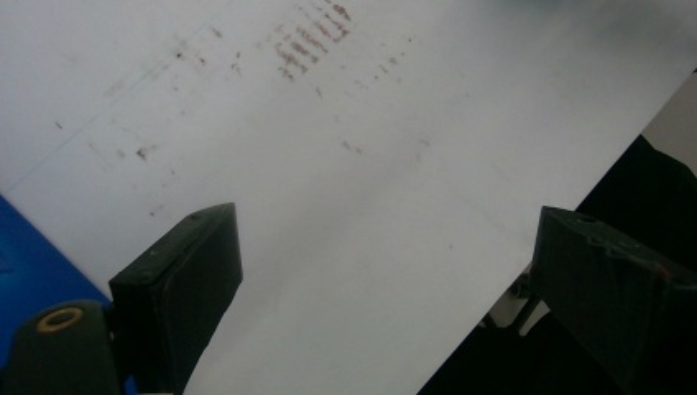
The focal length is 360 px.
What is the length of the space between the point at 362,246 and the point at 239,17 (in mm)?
193

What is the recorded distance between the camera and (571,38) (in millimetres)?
295

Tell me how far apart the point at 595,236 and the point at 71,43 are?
325 millimetres

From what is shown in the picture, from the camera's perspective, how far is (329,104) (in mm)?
266

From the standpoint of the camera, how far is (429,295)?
0.26 metres

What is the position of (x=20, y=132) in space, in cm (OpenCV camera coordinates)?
(-22.3, -4.4, 24.0)

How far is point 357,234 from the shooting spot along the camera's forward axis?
0.852 feet

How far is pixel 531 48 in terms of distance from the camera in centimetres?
29.0

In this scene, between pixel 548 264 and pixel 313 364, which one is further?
pixel 313 364

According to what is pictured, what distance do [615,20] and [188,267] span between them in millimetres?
385

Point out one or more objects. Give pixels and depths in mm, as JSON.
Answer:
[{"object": "bare white sheet", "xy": [362, 165], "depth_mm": 265}]

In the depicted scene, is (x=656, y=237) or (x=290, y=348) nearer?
(x=290, y=348)

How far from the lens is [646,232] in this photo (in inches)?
15.41

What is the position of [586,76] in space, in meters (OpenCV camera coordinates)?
(0.197, -0.101, 0.294)

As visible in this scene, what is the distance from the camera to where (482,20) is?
11.31 inches

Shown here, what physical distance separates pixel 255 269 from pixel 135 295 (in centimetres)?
19.3

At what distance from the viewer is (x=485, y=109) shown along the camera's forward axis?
11.04 inches

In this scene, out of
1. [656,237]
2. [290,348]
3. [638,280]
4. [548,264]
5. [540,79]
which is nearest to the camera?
[638,280]
